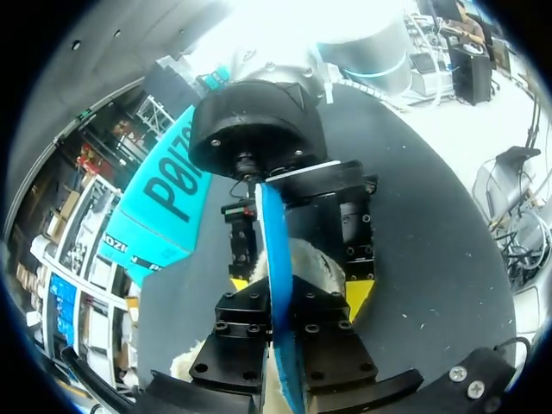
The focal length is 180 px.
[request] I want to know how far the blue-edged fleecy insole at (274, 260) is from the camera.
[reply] 9.0 cm.
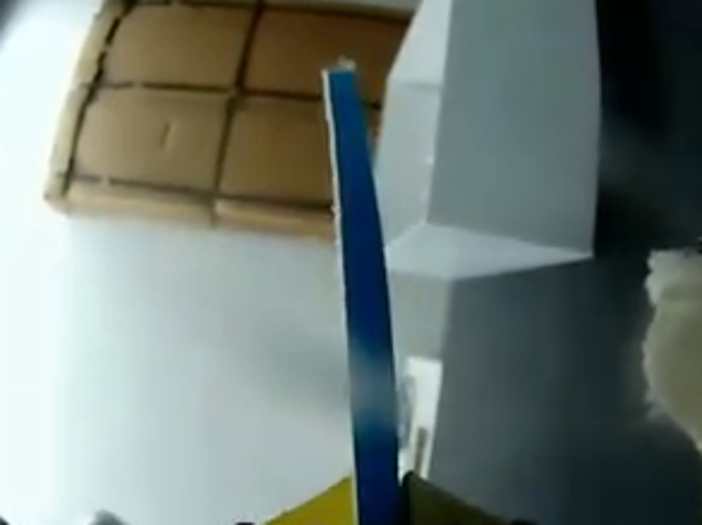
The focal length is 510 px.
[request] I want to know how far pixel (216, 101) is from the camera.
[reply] 151.1 cm.
